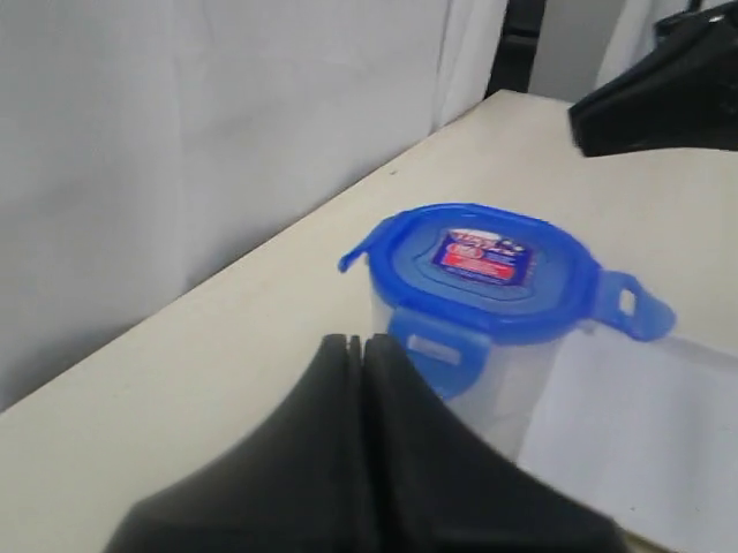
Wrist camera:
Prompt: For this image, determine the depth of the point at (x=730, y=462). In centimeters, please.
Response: 35.0 cm or so.

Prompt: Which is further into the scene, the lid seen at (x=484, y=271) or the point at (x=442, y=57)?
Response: The point at (x=442, y=57) sits farther back.

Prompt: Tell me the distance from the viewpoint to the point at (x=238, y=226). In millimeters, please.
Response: Maybe 522 mm.

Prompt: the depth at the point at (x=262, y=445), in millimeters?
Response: The point at (x=262, y=445) sits about 76 mm away.

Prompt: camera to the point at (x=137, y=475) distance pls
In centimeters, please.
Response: It's 32.8 cm away.

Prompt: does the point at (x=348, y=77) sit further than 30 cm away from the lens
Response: Yes

